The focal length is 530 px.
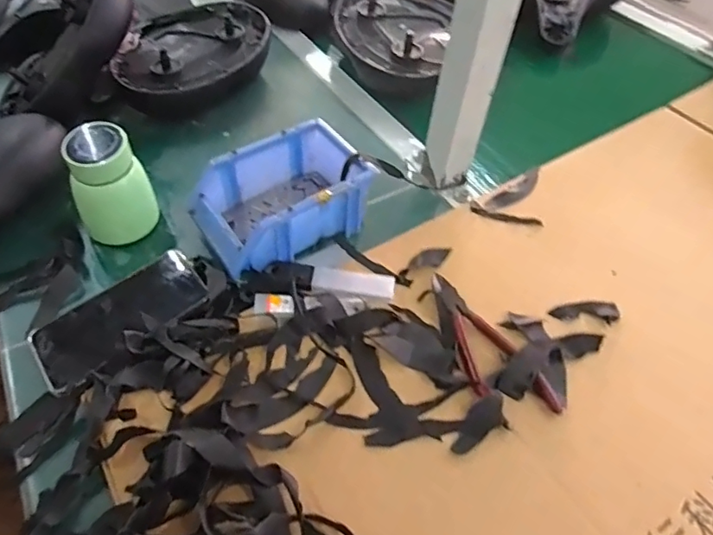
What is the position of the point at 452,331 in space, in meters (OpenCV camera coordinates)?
(0.086, 0.058, 0.509)

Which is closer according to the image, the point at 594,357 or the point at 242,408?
the point at 242,408

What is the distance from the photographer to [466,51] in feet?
1.68

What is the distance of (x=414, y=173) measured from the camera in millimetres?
675

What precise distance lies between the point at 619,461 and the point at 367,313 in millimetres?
229

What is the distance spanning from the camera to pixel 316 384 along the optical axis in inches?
18.72

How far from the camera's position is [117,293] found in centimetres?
50.6

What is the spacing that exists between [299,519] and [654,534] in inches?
10.17

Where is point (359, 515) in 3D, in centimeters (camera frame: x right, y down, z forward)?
(0.0, 18.7, 41.8)

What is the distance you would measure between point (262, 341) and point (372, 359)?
102 millimetres

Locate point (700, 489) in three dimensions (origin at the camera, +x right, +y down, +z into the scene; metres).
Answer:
(0.258, 0.167, 0.451)

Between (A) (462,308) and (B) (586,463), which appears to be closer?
(B) (586,463)

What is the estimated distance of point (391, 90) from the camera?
75.2 cm

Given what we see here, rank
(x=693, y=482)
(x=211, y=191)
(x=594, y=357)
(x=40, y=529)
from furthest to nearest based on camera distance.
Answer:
1. (x=211, y=191)
2. (x=594, y=357)
3. (x=693, y=482)
4. (x=40, y=529)

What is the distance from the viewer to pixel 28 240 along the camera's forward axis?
58.1 cm

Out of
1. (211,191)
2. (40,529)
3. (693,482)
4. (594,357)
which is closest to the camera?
(40,529)

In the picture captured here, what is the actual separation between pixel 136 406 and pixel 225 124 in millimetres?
433

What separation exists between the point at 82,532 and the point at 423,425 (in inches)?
11.17

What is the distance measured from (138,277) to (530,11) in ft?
2.42

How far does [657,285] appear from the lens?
56.8cm

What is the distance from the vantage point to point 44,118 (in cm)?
58.1

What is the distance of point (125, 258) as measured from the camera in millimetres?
563

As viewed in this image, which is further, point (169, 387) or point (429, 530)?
point (169, 387)
